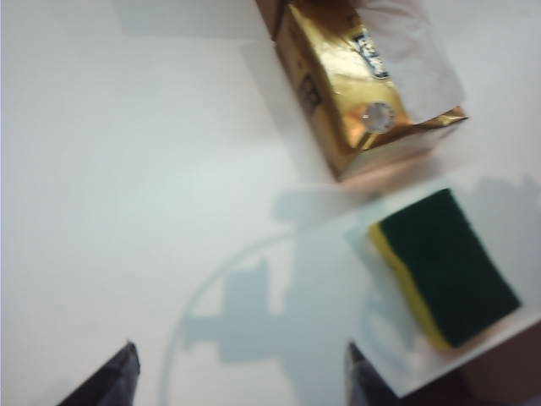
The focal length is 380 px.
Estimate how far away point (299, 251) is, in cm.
30.4
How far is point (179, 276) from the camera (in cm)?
28.7
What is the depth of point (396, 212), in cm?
29.4
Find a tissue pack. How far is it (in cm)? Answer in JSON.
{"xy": [348, 93], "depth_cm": 28.0}
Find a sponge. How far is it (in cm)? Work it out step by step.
Pixel: (453, 288)
Endpoints: (403, 293), (480, 244)
Size in the image = √((480 − 403)² + (293 − 244)²) = 91 px
Physical size ≈ 6.9 cm
Depth = focal length × physical size / size in the image = 380 × 6.9 / 91 = 28.8 cm
